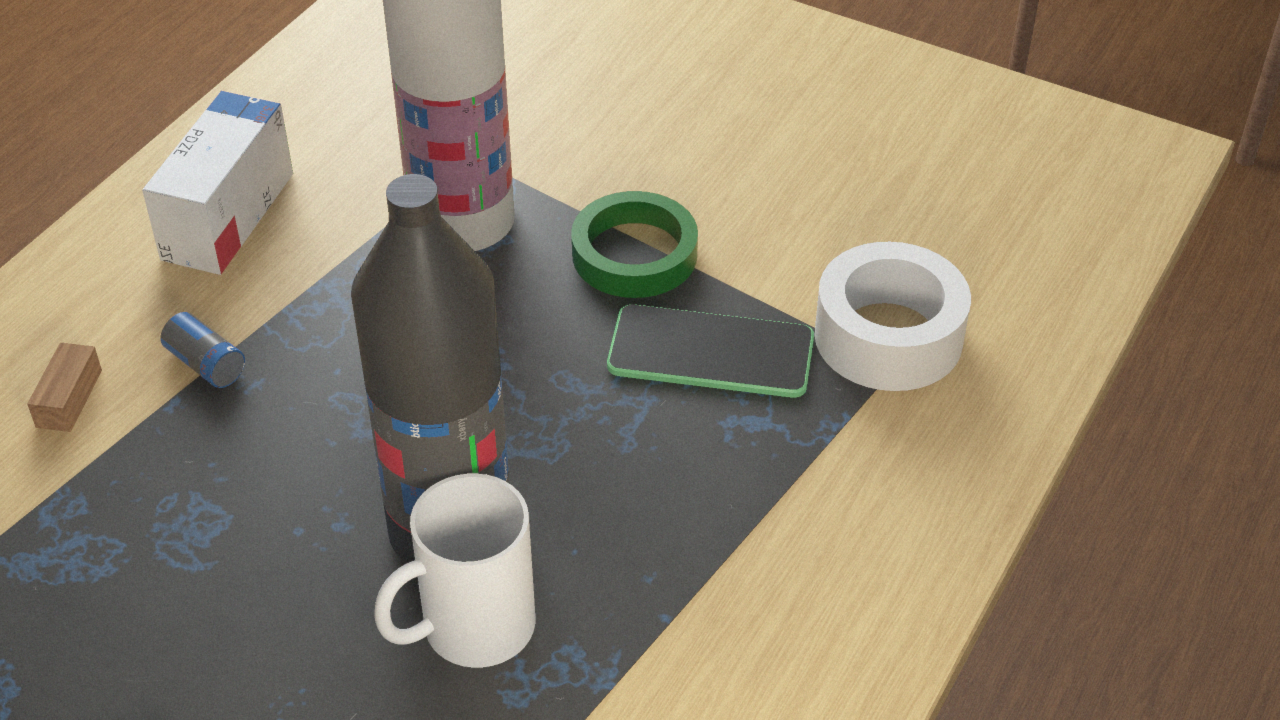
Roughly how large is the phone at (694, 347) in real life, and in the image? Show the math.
True span ≈ 15.2 cm
Opposite edges: (613, 338), (809, 362)
Span in pixels = √((809 − 613)² + (362 − 338)²) = 197 px
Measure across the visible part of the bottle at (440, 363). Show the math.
True span ≈ 8.6 cm
Opposite edges: (363, 375), (499, 354)
Span in pixels = √((499 − 363)² + (375 − 354)²) = 138 px
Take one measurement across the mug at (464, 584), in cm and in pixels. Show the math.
True span ≈ 12.6 cm
Opposite edges: (441, 655), (500, 479)
Span in pixels = √((500 − 441)² + (655 − 479)²) = 186 px
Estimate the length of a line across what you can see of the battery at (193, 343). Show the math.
True span ≈ 6.8 cm
Opposite edges: (167, 323), (237, 376)
Span in pixels = √((237 − 167)² + (376 − 323)²) = 88 px
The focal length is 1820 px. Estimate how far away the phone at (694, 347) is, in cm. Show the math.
Distance from the camera = focal length × true span ÷ span in pixels = 1820 × 15.2 ÷ 197 = 140.4 cm
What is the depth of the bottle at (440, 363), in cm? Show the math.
Distance from the camera = focal length × true span ÷ span in pixels = 1820 × 8.6 ÷ 138 = 113.4 cm
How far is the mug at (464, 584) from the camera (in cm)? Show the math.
Distance from the camera = focal length × true span ÷ span in pixels = 1820 × 12.6 ÷ 186 = 123.3 cm
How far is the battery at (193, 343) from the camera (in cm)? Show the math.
Distance from the camera = focal length × true span ÷ span in pixels = 1820 × 6.8 ÷ 88 = 140.6 cm
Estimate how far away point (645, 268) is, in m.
1.439
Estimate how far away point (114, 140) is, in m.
2.813
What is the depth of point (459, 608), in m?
1.160
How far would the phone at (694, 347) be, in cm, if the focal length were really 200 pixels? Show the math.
Distance from the camera = focal length × true span ÷ span in pixels = 200 × 15.2 ÷ 197 = 15.4 cm
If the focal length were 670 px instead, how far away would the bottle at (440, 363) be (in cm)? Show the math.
Distance from the camera = focal length × true span ÷ span in pixels = 670 × 8.6 ÷ 138 = 41.8 cm
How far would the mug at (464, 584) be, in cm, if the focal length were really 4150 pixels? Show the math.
Distance from the camera = focal length × true span ÷ span in pixels = 4150 × 12.6 ÷ 186 = 281.1 cm
